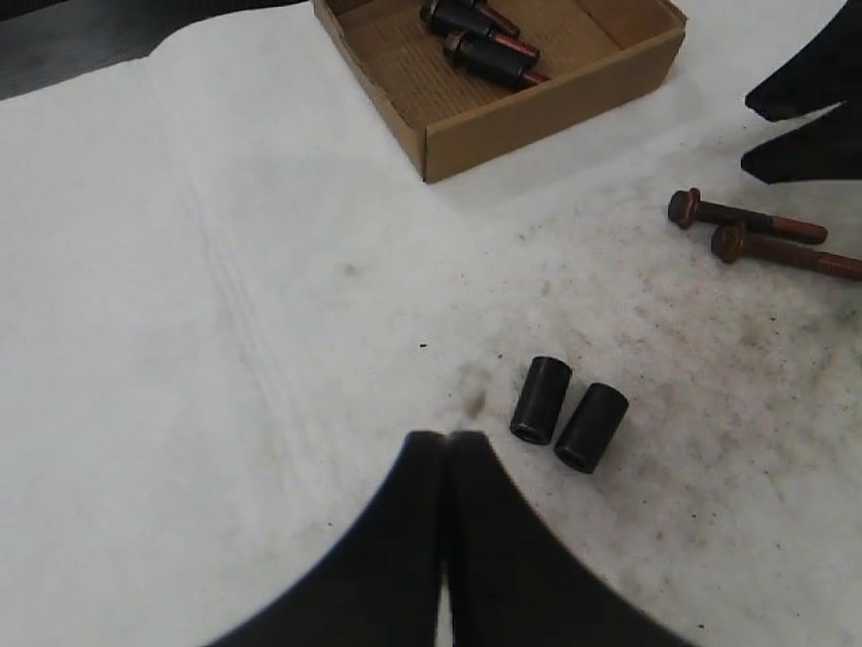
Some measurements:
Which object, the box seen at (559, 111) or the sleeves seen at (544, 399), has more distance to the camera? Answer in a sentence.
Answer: It would be the box.
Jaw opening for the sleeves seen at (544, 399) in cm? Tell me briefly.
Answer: Just about 1.7 cm.
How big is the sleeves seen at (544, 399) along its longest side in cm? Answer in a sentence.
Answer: It measures roughly 3.6 cm.
